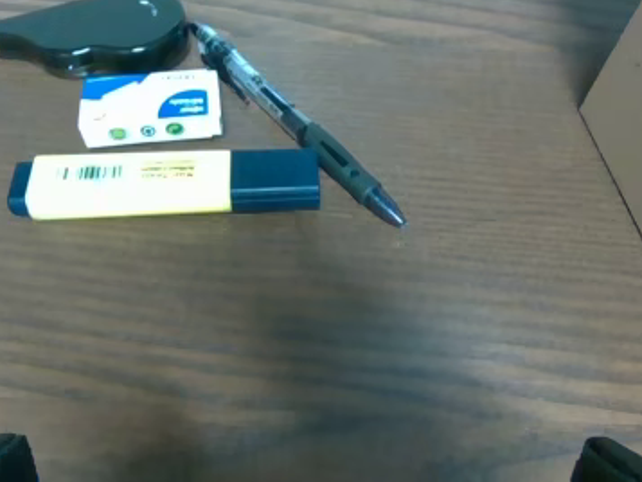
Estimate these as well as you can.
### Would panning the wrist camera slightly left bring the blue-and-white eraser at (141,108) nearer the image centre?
yes

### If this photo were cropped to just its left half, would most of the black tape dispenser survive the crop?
yes

